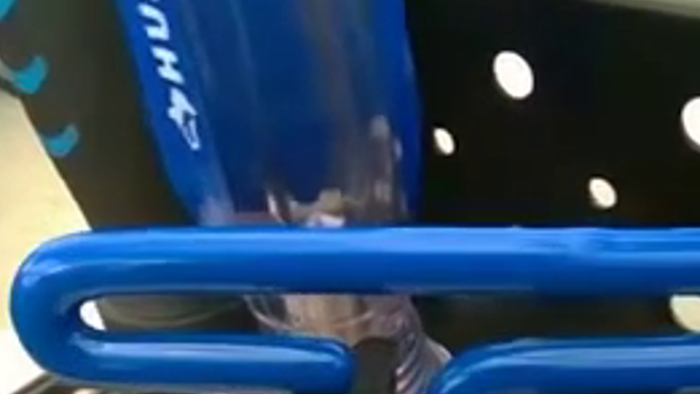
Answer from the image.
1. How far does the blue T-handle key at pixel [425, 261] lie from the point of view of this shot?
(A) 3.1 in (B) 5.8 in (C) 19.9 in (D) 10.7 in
A
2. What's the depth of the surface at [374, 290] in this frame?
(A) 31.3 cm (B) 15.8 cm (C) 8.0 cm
C
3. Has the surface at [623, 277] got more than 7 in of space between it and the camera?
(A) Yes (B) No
B
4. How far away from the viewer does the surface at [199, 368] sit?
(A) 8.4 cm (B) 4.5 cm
A
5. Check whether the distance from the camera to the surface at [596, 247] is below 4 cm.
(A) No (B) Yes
A
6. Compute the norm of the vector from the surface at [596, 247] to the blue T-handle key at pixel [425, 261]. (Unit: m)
0.016 m
